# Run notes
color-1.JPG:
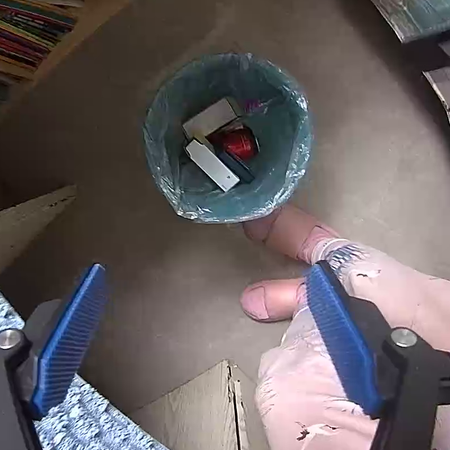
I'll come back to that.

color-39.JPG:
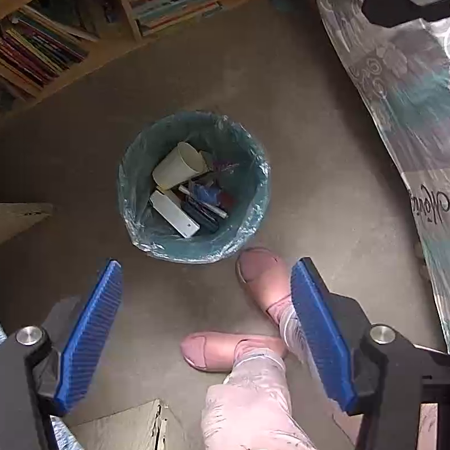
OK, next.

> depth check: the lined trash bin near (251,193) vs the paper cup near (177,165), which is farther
The paper cup
